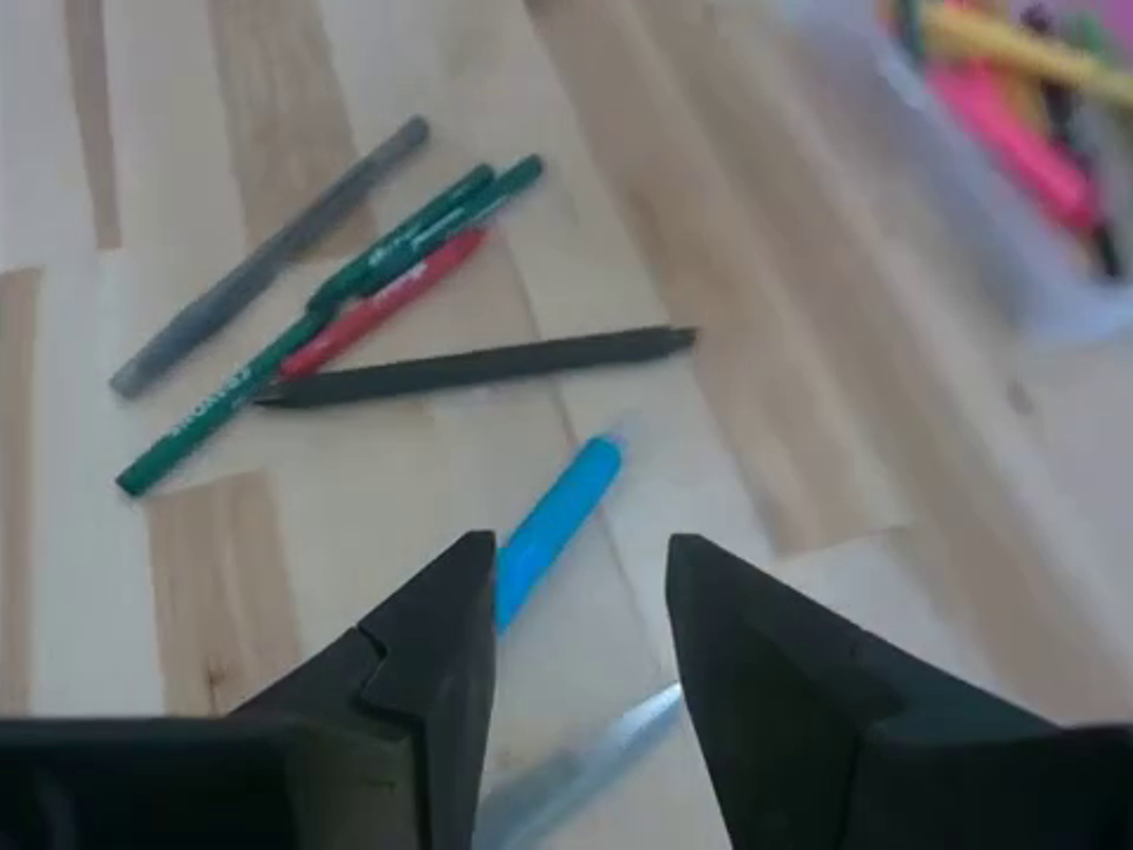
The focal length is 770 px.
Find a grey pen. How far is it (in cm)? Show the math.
Location: (239, 286)
Edges: (117, 390), (428, 129)
Size in pixels = sqrt((428 - 117)^2 + (390 - 129)^2) = 406 px
Real size: about 15.0 cm
Depth = focal length * real size / size in pixels = 770 * 15.0 / 406 = 28.4 cm
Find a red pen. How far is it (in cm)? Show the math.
Location: (407, 286)
Edges: (280, 377), (483, 231)
Size in pixels = sqrt((483 - 280)^2 + (377 - 231)^2) = 250 px
Real size: about 8.8 cm
Depth = focal length * real size / size in pixels = 770 * 8.8 / 250 = 27.1 cm
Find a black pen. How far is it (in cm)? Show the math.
Location: (629, 345)
Edges: (255, 399), (695, 337)
Size in pixels = sqrt((695 - 255)^2 + (399 - 337)^2) = 444 px
Real size: about 14.4 cm
Depth = focal length * real size / size in pixels = 770 * 14.4 / 444 = 25.0 cm
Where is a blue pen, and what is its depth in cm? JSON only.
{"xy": [539, 541], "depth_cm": 21.7}
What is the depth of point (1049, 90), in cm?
29.7
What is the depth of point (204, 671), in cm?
21.0
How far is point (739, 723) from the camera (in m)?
0.080
